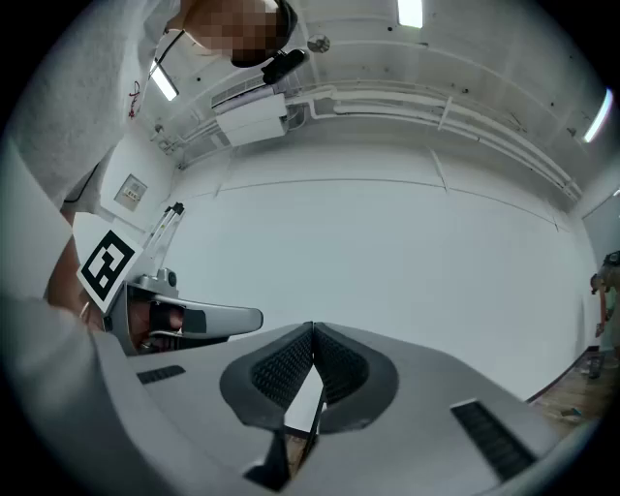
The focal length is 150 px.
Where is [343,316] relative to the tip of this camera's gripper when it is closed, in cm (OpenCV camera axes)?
(19.2, 35.6, 69.4)

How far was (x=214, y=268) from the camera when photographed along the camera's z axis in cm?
111.3

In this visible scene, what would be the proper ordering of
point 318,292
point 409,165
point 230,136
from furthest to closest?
point 230,136
point 409,165
point 318,292

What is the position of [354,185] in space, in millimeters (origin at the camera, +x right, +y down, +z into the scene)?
(354, -515, 1151)

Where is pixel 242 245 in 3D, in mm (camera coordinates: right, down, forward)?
(-571, -10, 1138)

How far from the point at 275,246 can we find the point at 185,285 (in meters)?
1.02

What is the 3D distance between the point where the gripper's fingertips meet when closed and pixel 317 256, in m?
0.87

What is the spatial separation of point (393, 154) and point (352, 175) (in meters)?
0.56

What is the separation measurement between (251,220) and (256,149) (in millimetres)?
1269

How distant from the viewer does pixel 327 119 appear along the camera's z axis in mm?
1554

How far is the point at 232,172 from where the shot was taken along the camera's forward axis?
1.64 m

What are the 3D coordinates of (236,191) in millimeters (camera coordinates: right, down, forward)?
(-825, -610, 1448)

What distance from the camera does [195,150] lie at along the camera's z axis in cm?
191.7

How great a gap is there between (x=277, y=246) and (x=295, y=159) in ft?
3.38

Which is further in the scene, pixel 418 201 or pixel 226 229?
pixel 226 229

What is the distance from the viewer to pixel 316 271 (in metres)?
0.94

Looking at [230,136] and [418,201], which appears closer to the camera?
[418,201]

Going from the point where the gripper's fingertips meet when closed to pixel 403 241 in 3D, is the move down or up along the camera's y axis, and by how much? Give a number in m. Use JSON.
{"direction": "up", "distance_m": 0.087}

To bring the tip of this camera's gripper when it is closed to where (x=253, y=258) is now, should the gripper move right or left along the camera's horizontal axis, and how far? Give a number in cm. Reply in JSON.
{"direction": "left", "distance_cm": 44.1}

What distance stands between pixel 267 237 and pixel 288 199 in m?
0.39

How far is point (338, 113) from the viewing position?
3.685 feet

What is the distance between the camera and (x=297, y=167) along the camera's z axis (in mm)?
1387

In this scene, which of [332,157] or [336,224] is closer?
[336,224]

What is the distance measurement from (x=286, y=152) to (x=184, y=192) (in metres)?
1.78

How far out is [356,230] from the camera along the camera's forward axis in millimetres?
995

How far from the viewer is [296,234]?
107.4cm

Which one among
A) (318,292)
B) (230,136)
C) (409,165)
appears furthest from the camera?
(230,136)
